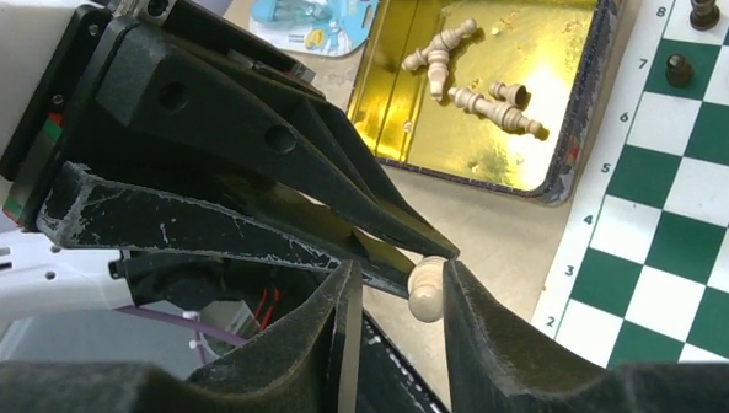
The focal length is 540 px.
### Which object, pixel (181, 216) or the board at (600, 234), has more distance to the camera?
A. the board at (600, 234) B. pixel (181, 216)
A

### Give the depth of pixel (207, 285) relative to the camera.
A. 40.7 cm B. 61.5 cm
A

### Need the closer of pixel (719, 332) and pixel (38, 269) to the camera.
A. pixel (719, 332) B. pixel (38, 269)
A

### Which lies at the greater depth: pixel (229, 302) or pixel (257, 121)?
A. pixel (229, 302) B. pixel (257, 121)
A

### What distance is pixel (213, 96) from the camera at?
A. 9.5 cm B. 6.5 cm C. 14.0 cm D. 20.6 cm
C

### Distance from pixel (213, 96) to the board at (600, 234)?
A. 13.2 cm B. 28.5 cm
B

